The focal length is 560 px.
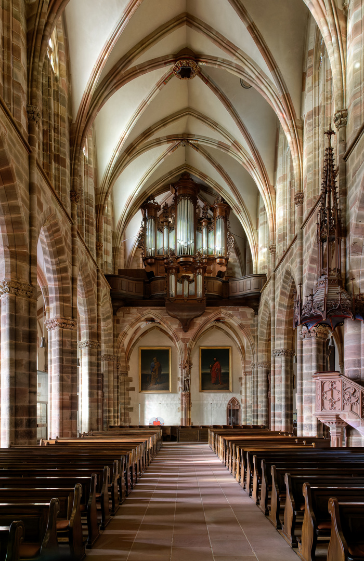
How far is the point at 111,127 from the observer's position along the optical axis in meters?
23.0

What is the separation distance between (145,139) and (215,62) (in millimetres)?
5638

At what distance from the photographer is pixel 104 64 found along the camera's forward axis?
17828 mm

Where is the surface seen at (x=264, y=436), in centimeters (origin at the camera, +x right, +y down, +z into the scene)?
(233, 441, 1584)

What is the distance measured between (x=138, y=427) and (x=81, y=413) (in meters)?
4.13

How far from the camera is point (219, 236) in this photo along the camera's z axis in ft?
96.6

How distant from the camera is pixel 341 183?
12883 mm

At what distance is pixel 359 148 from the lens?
38.7 feet

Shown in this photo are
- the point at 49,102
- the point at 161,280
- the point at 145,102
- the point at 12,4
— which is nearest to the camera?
the point at 12,4

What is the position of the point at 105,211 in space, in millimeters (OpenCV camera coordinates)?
(-3609, -3289, 26484)

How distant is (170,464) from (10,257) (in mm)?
6593

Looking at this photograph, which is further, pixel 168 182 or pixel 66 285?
pixel 168 182

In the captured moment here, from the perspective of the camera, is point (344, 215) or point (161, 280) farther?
point (161, 280)

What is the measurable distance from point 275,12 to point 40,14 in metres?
7.83

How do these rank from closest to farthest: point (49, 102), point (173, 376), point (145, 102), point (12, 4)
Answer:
point (12, 4), point (49, 102), point (145, 102), point (173, 376)

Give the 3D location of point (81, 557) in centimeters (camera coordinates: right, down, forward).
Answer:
(-99, 273, 550)

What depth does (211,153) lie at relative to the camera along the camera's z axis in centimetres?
2859

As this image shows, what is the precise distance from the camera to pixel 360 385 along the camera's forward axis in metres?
11.1

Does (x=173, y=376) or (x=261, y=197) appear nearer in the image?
(x=261, y=197)

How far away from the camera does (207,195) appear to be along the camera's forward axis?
34062 mm

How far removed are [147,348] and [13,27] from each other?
24700mm

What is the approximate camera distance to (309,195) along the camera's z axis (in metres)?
17.4

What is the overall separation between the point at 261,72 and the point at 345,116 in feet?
21.8
